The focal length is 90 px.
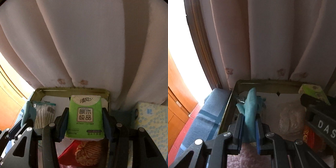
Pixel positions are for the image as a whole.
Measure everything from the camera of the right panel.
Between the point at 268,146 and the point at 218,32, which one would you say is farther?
the point at 218,32

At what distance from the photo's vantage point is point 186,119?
89.8cm

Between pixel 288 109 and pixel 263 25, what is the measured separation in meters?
0.15

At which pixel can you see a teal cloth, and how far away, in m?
(250,109), 0.111 m

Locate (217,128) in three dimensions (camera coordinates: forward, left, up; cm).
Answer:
(16.9, 7.1, -9.2)

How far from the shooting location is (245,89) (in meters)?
0.20

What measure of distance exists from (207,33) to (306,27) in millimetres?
212

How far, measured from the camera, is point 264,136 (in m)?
0.07

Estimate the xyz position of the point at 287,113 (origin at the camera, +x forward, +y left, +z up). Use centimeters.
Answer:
(16.0, -6.8, -5.5)

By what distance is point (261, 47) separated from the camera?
0.13 meters

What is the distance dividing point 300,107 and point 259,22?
0.17 metres

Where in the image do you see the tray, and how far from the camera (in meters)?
(266,82), 0.193 meters

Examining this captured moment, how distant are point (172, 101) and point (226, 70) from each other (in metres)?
0.95

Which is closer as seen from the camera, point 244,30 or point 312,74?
point 244,30

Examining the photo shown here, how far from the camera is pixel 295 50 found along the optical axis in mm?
134

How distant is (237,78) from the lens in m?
0.20

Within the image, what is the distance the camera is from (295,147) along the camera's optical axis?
5.5 centimetres

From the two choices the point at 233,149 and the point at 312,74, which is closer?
the point at 233,149

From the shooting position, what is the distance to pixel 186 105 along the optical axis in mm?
911
